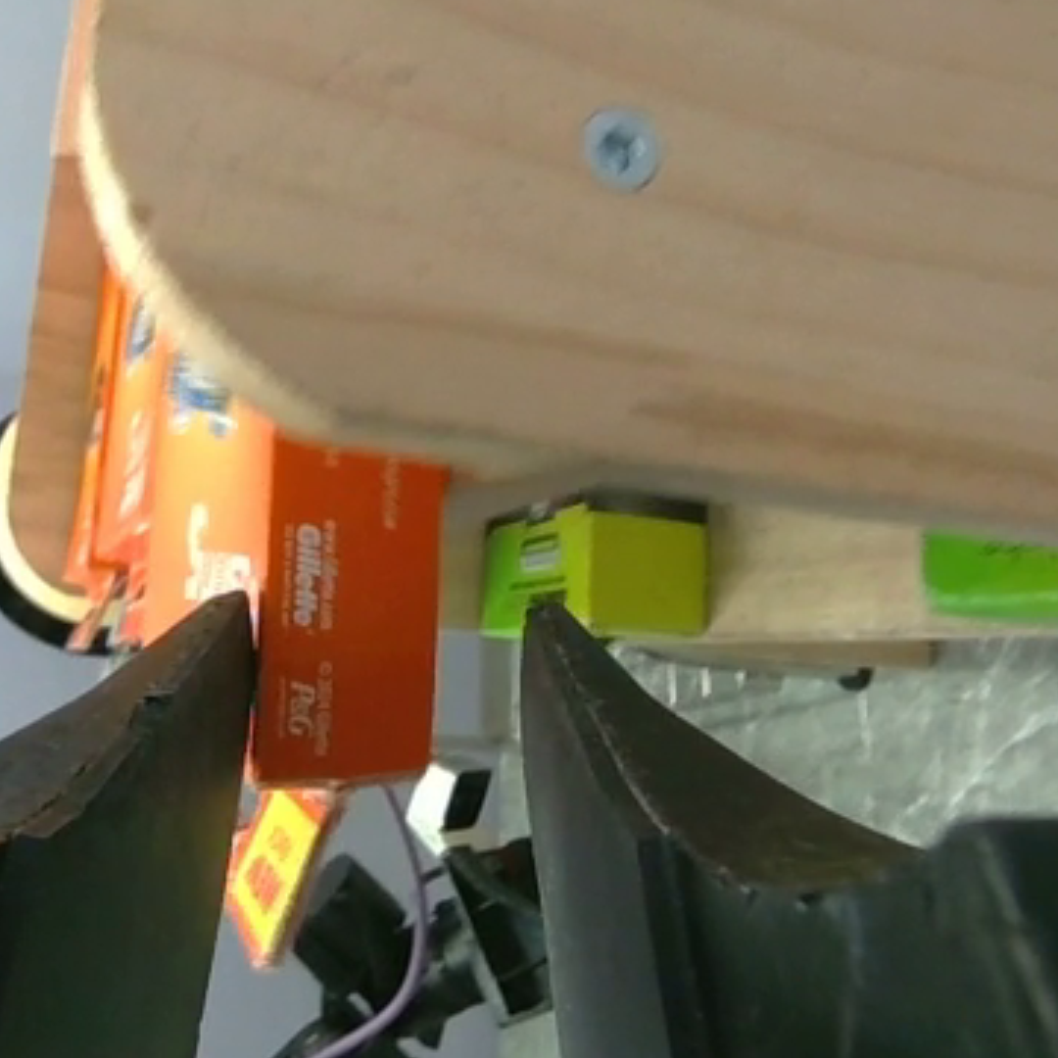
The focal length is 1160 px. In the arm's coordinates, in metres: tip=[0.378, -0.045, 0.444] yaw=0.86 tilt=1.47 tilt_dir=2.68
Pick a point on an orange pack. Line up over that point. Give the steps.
Orange pack: at (327, 533)
Going straight down, the gripper lands at: (384, 619)
Offset right in the image ≈ 0.004 m
Offset up in the image ≈ 0.009 m
Image right, in the arm's axes = (cos(yaw), sin(yaw)) = (cos(0.86), sin(0.86)) = (0.652, 0.758)
Image up, in the arm's axes = (-sin(yaw), cos(yaw)) = (-0.758, 0.652)
Move = offset right · image right + offset up · image up = 0.004 · (0.652, 0.758) + 0.009 · (-0.758, 0.652) = (-0.004, 0.009) m
New position = tip + move = (0.378, -0.045) + (-0.004, 0.009) = (0.374, -0.036) m
Length of the move = √((-0.004)² + 0.009²) = 0.010 m
Lined up already (within 0.02 m)? 0.010 < 0.02, so yes
